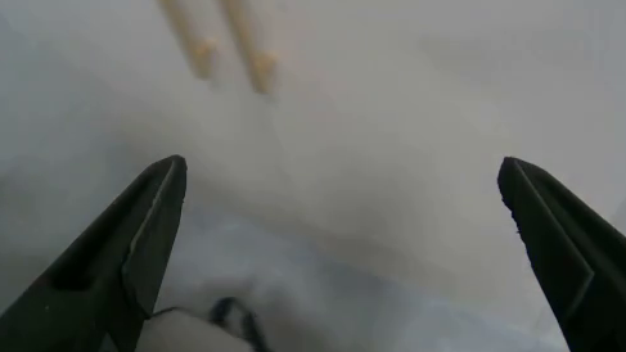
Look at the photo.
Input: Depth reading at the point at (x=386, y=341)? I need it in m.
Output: Maybe 0.737 metres.
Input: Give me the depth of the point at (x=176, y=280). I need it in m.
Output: Close to 0.866 metres.
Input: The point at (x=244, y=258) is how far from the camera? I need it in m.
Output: The point at (x=244, y=258) sits about 0.861 metres away.
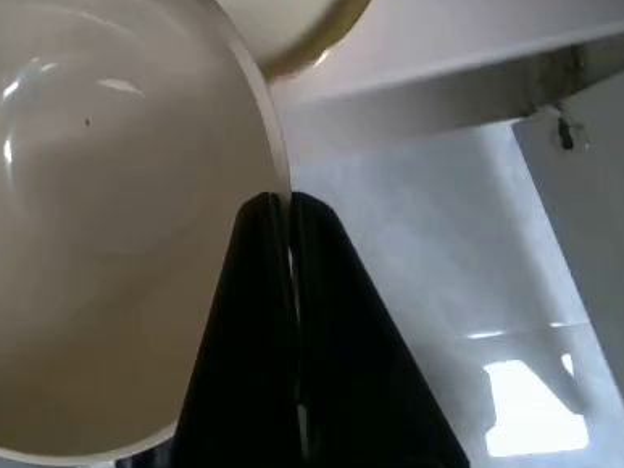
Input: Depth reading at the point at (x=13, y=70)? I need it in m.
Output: Maybe 0.176 metres.
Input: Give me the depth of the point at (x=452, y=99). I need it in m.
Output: Close to 0.533 metres.
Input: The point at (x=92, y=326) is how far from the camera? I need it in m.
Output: The point at (x=92, y=326) sits about 0.185 metres away.
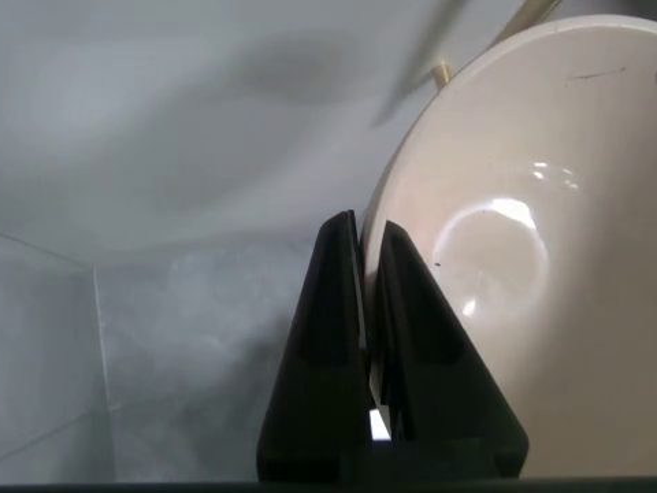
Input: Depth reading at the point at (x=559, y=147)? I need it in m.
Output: Maybe 0.160 metres.
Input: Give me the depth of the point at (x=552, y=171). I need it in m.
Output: Close to 0.166 metres.
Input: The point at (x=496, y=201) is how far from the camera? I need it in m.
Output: The point at (x=496, y=201) sits about 0.170 metres away.
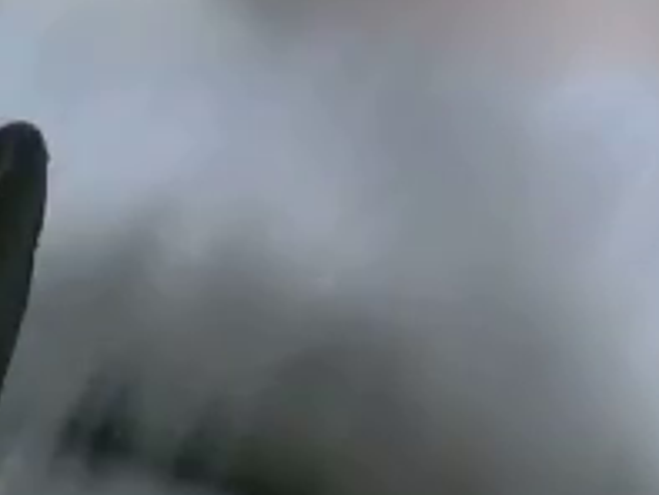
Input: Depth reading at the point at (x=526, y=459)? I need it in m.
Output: Maybe 0.739 metres.
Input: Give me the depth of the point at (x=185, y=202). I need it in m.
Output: Close to 0.791 metres.
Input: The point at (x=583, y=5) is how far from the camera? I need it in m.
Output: The point at (x=583, y=5) sits about 0.614 metres away.
